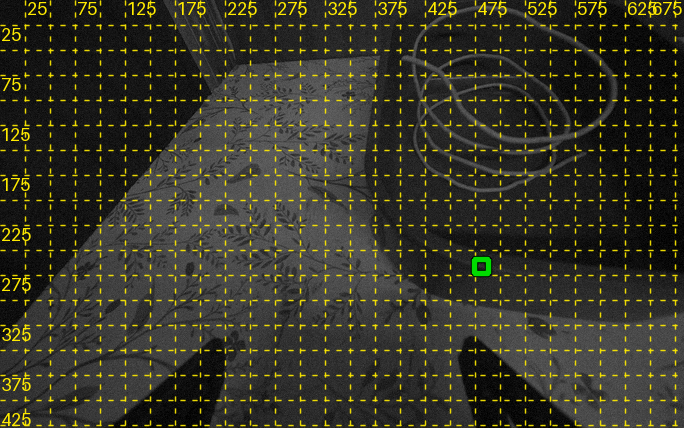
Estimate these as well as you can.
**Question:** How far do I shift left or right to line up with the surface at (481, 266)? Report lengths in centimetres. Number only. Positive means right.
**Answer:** +4.5

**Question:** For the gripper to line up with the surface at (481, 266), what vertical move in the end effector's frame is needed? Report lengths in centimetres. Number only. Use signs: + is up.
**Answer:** +4.0

